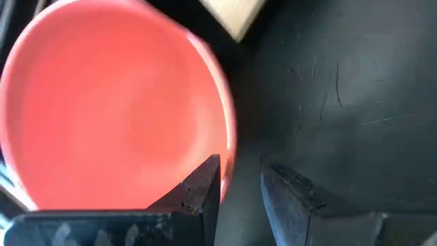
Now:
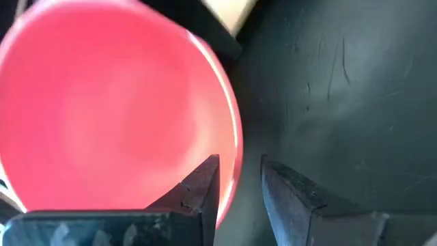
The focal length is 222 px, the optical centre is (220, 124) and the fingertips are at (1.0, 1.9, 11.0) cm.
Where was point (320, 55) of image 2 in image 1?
[315, 78]
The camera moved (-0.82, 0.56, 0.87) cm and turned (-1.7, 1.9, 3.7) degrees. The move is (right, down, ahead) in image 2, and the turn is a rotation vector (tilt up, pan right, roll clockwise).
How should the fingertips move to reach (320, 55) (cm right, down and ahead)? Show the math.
Same point in image 1: (315, 78)
Lens distortion: small
With the camera's turn undone = (315, 78) rotated by (1.7, -1.9, -3.7) degrees = (304, 66)
Shift in x = 304 − 320 = -16 px
Pixels from centre = 304 − 220 = 84 px
Depth = (focal length × move right − pixels from centre × move ahead) ÷ shift = (222 × (-0.82) − 84 × 0.87) ÷ (-16) = (-182.04 − 73.08) ÷ (-16) = -255.12 ÷ (-16) = 15.9 cm
Right of the camera = (x − centre x) × depth ÷ focal length = (320 − 220) × 15.9 ÷ 222 = 7.2 cm
Down from the camera = (y − centre y) × depth ÷ focal length = (55 − 124) × 15.9 ÷ 222 = -4.9 cm
From the fingertips = (right, down, depth) − fingertips = (7.2, -4.9, 15.9) − (1.0, 1.9, 11.0) = (6.2, -6.8, 4.9) cm
If I closed now, would that point be between the fingertips? no
